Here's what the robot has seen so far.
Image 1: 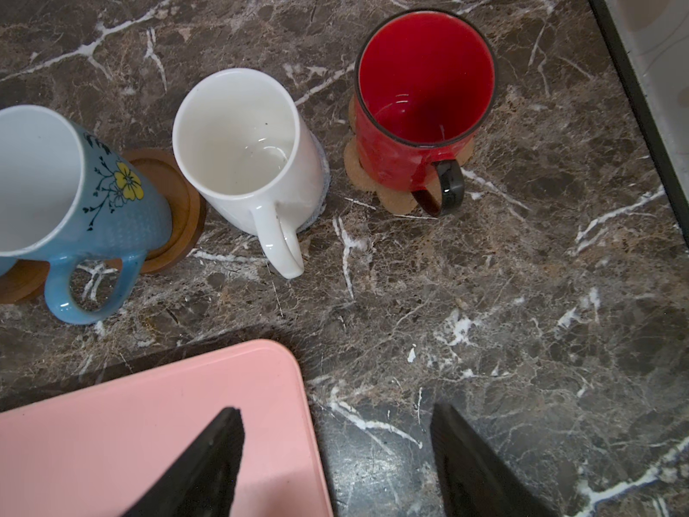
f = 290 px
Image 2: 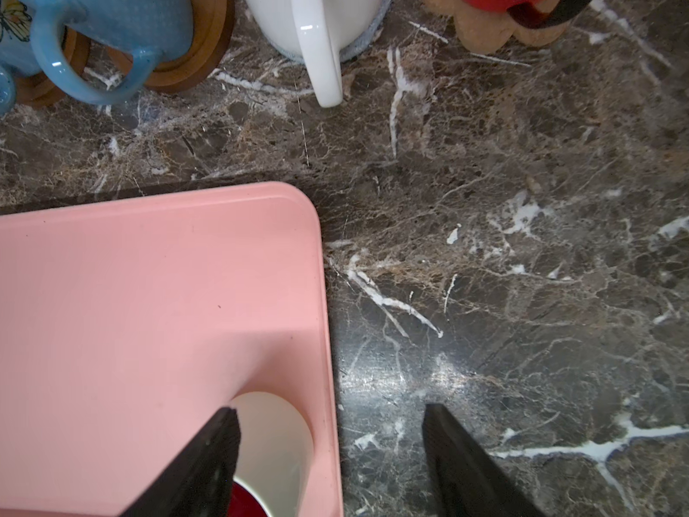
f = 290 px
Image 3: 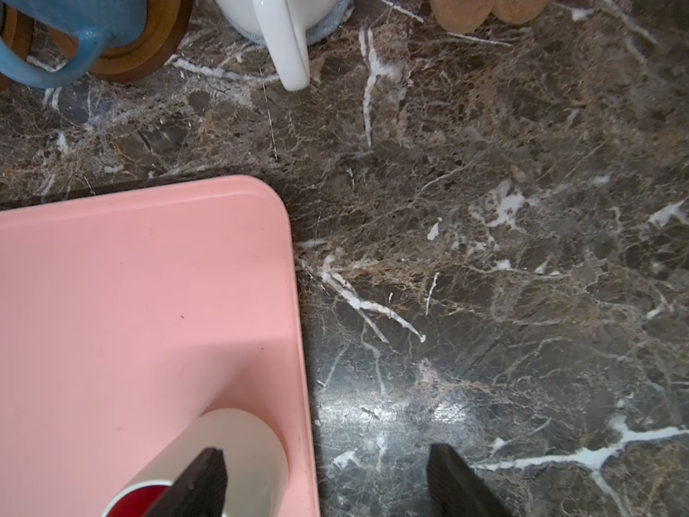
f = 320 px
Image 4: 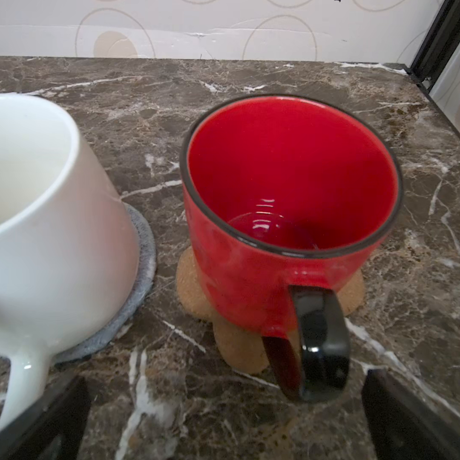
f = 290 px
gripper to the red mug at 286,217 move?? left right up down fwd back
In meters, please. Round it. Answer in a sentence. Your fingertips get to the red mug at 286,217 if you move the hand 0.04 m to the right, 0.01 m up and 0.11 m forward.
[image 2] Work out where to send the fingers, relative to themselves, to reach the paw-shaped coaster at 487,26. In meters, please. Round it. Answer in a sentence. Along the gripper's own axes, the paw-shaped coaster at 487,26 is offset from the fingertips by 0.10 m to the right, 0.13 m up and 0.17 m forward.
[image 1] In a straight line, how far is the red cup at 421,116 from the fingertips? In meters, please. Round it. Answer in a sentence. The red cup at 421,116 sits 0.24 m from the gripper's fingertips.
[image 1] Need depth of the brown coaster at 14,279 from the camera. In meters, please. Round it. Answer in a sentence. The photo places the brown coaster at 14,279 at a depth of 0.26 m.
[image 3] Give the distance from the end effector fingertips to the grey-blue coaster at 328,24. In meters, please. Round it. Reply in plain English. Straight-line range from the fingertips to the grey-blue coaster at 328,24: 0.23 m.
